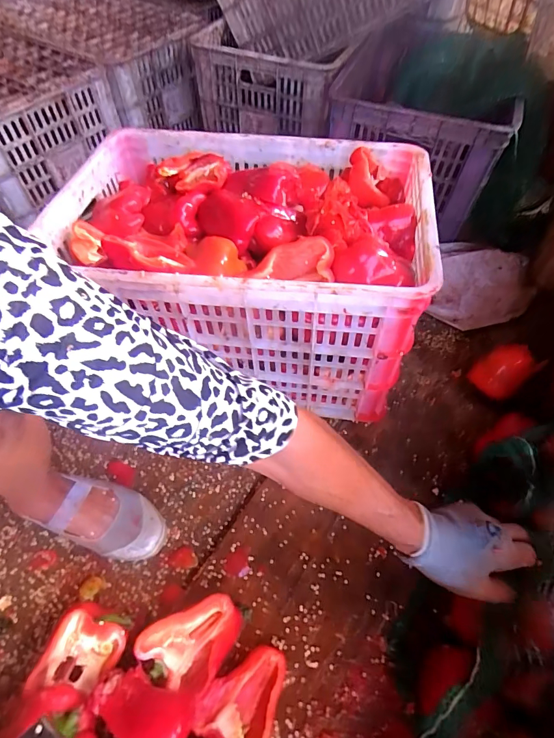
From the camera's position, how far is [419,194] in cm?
55.7

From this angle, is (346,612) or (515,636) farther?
(346,612)

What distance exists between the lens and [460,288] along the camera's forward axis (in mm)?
823

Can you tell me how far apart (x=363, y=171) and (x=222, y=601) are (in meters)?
0.631

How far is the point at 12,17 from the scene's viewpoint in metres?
0.846

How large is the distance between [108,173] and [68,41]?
46.5cm

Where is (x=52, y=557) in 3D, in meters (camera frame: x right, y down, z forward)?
(-0.317, 0.266, 0.544)

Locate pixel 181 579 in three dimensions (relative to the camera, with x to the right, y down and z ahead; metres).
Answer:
(-0.133, 0.293, 0.536)

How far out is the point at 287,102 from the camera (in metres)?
0.851

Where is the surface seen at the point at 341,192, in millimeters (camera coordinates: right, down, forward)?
(96, -264, 576)

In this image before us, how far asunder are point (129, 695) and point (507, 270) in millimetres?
948

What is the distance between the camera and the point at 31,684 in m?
0.424

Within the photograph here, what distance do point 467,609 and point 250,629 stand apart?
281mm

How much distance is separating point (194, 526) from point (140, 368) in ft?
1.412

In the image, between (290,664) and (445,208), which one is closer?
(290,664)

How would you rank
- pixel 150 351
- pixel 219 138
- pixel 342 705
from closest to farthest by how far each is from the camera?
pixel 150 351, pixel 342 705, pixel 219 138

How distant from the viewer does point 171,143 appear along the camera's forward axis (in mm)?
609

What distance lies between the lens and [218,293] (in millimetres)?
438

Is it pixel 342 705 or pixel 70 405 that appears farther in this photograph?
pixel 342 705

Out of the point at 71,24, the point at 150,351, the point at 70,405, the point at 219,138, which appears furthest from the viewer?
the point at 71,24

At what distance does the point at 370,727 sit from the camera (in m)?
0.440

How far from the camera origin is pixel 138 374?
0.217 metres

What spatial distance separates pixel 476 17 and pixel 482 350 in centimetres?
102.0
